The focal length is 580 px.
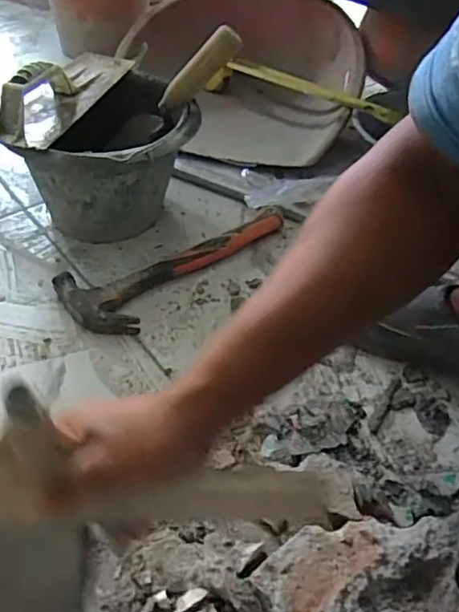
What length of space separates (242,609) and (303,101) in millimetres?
893

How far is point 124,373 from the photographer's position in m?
0.64

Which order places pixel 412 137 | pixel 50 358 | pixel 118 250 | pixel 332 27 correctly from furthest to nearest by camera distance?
pixel 332 27
pixel 118 250
pixel 50 358
pixel 412 137

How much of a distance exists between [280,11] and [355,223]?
0.93 m

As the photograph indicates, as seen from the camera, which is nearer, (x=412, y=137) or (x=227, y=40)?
(x=412, y=137)

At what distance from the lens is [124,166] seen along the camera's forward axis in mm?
681

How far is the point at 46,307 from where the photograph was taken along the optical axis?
0.70 m

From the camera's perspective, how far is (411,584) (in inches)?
18.78

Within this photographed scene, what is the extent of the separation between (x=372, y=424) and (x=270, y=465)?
0.397 ft

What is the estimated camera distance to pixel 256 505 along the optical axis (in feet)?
1.29

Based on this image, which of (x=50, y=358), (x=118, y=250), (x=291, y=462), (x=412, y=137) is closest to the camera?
(x=412, y=137)

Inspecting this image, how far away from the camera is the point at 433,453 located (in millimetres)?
607

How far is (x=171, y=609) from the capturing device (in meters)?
0.47

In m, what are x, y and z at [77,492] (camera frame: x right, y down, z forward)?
(-0.098, 0.118, 0.377)

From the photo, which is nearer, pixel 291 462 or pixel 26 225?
pixel 291 462

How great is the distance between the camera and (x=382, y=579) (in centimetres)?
47.0

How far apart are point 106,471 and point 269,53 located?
935 millimetres

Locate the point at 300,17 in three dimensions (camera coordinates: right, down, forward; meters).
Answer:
(0.140, -0.571, 1.117)

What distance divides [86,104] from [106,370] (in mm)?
352

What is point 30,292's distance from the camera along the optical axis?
28.20 inches

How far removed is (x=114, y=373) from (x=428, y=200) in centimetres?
39.6

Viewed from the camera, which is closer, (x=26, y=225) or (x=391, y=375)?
(x=391, y=375)

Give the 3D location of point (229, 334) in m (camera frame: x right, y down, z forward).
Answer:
(-0.001, 0.017, 0.384)
